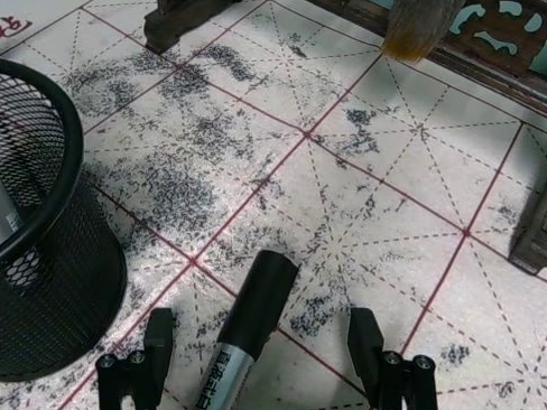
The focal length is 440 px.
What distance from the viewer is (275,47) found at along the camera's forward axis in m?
0.30

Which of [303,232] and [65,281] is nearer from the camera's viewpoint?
[65,281]

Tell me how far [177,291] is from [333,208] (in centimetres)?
9.0

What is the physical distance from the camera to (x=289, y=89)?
27.9 cm

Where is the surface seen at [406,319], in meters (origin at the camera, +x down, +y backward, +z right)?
(0.052, -0.208, 0.060)

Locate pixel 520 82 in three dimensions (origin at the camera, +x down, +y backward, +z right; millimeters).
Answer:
(-58, -214, 117)

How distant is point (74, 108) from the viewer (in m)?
0.13

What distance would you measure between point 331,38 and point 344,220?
5.86 inches

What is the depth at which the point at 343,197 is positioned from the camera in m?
0.24

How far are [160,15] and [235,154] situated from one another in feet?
0.36

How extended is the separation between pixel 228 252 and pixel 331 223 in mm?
55

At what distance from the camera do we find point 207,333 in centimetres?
19.5

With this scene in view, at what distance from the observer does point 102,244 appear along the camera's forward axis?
0.17 meters

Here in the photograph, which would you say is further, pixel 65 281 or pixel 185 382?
pixel 185 382

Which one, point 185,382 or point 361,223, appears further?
point 361,223

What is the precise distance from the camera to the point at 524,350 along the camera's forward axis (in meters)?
0.21

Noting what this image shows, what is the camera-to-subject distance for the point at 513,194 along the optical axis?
252 millimetres

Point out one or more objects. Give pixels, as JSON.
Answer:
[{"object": "water-based marker", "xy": [247, 331]}, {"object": "black mesh cup", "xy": [18, 283]}]
